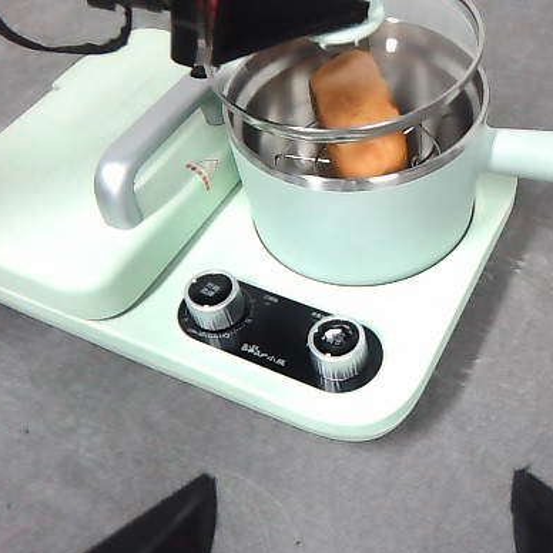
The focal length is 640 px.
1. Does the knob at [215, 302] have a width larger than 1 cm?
yep
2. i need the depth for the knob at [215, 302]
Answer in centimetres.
37.8 cm
